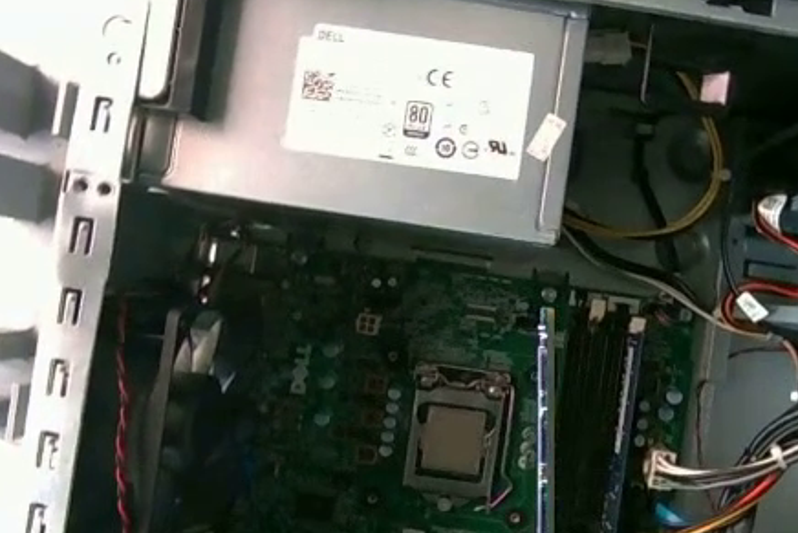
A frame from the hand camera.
the CPU socket width (real) = 5 centimetres
